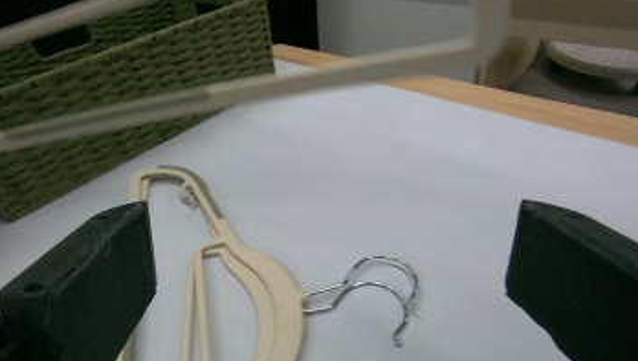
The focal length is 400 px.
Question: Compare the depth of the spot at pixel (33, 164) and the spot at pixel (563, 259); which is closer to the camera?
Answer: The spot at pixel (563, 259) is nearer the lens.

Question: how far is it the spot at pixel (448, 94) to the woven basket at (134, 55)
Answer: 38.4 cm

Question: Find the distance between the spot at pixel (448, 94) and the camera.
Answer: Its depth is about 53.7 cm.

